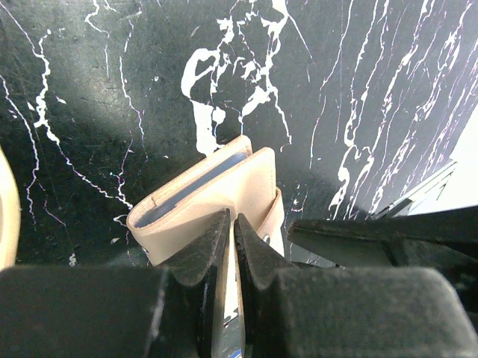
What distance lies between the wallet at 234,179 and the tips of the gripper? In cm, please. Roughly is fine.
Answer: 2 cm
